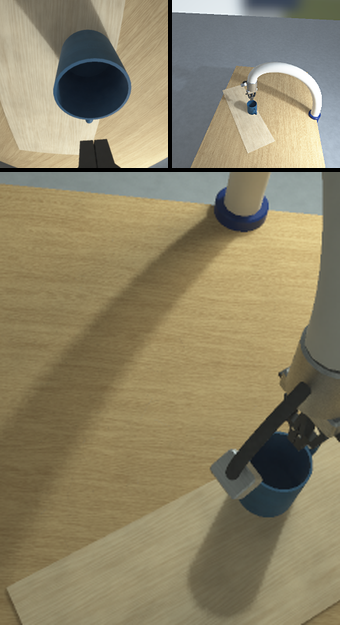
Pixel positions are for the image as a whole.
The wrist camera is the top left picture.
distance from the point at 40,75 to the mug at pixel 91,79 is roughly 8.2 cm
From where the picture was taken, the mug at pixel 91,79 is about 23.1 cm away.
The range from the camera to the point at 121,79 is 17.1 cm.
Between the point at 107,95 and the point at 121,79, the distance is 3.0 cm.
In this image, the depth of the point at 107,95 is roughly 19.0 cm.
